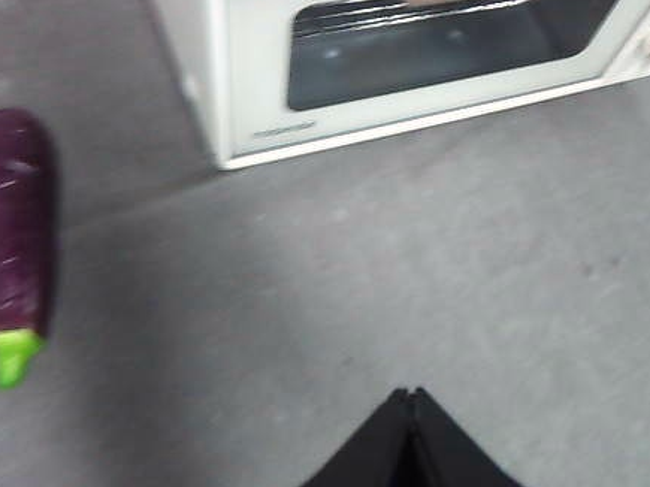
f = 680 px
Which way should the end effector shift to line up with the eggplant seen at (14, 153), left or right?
Left
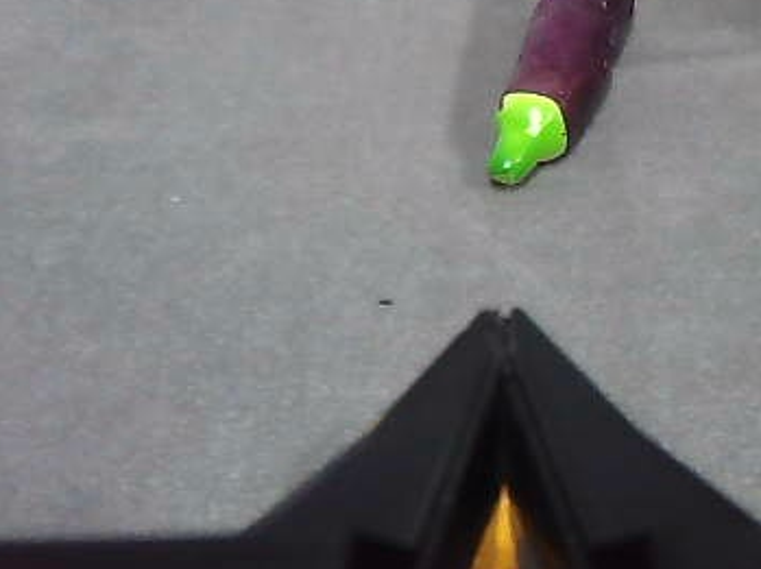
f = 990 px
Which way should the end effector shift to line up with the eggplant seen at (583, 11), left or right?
Right
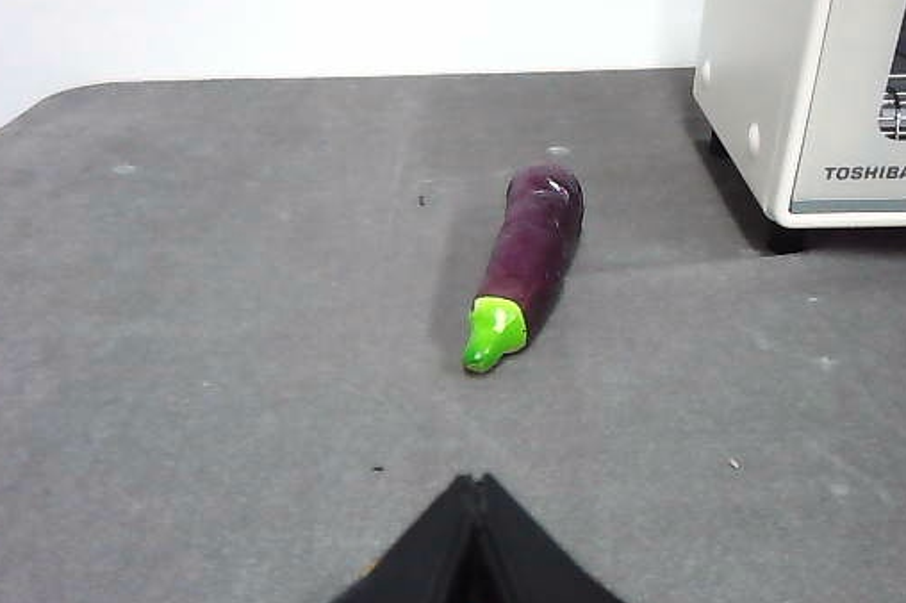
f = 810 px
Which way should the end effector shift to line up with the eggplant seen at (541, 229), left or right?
Right
